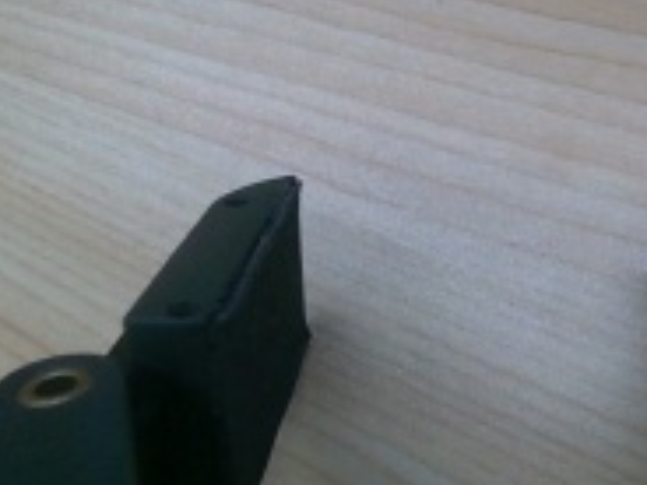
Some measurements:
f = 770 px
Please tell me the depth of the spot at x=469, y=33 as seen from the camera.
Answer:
In camera coordinates, the spot at x=469, y=33 has a depth of 5.4in.
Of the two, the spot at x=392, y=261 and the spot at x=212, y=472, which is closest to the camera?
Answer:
The spot at x=392, y=261 and the spot at x=212, y=472 differ in depth, and the closer of them is the spot at x=212, y=472.
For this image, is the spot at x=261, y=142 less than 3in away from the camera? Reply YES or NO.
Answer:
NO.
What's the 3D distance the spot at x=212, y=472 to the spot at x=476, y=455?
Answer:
The estimated distance from the spot at x=476, y=455 to the spot at x=212, y=472 is 1.8in.
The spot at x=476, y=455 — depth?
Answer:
The camera sees the spot at x=476, y=455 at a depth of 4.1in.
